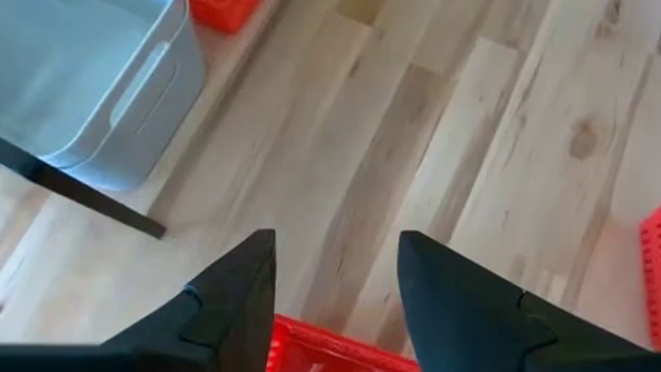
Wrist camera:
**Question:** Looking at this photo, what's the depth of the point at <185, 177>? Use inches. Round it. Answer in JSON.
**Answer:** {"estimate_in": 15}

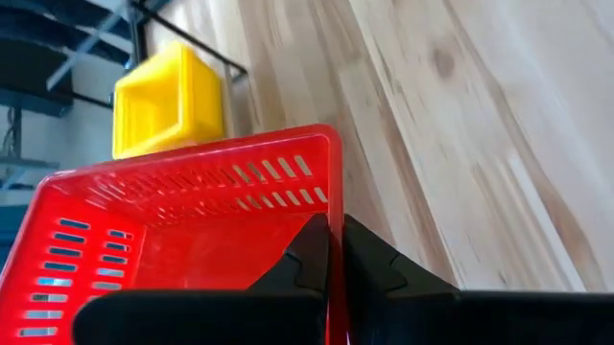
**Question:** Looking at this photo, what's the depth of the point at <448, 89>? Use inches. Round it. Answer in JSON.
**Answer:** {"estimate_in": 12}

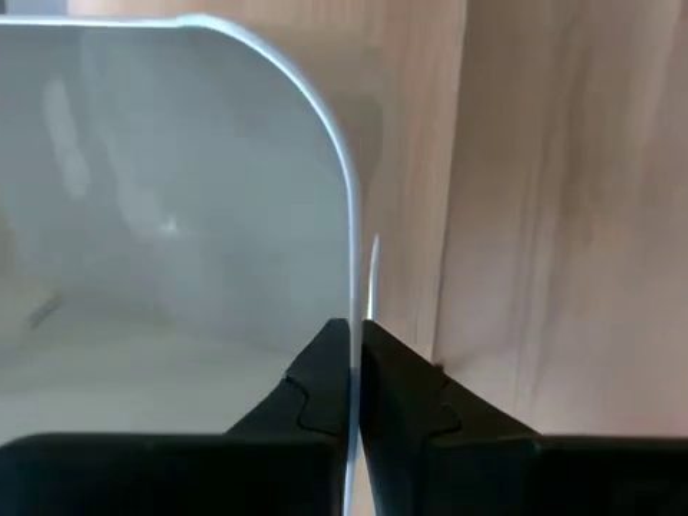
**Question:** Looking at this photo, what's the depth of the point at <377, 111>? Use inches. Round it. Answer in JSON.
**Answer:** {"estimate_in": 9}

